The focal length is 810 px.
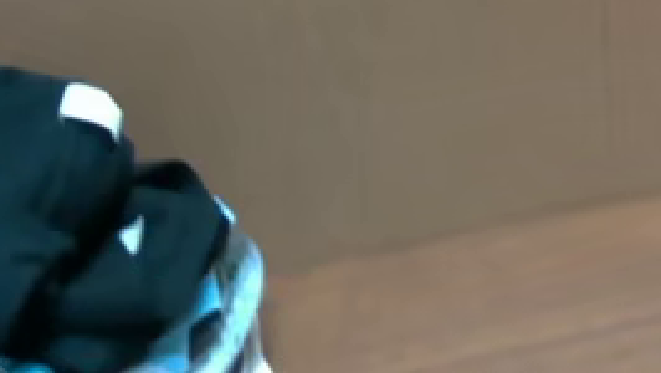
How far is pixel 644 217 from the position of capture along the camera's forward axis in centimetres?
60.2

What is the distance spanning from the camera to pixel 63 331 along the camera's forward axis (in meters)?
0.395

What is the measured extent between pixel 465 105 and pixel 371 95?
2.83 inches

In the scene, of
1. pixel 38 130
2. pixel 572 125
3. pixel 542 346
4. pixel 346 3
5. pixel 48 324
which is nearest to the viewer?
pixel 48 324

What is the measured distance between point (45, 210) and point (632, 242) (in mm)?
397

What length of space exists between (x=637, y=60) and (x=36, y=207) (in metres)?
0.430

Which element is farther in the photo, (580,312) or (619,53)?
(619,53)

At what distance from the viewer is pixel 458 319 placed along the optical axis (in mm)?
535

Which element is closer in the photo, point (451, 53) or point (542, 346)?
point (542, 346)

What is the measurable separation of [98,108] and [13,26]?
0.462 feet

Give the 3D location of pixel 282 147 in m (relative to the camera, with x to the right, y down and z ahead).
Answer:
(-0.034, -0.029, 0.603)

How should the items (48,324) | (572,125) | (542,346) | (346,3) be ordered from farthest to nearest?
1. (572,125)
2. (346,3)
3. (542,346)
4. (48,324)

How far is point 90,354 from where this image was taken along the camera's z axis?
395 mm

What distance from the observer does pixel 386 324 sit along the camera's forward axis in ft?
1.796

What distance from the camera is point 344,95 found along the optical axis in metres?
0.586

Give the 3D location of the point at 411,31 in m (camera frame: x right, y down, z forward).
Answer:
(0.058, -0.111, 0.568)

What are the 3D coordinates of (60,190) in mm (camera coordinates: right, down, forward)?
(-132, 1, 414)

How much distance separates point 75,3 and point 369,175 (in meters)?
0.239

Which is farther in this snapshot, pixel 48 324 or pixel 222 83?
pixel 222 83

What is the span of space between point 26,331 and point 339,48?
0.933ft

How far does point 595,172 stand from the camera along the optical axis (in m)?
0.628

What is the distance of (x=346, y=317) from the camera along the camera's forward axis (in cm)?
56.8

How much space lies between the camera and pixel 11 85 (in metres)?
0.464
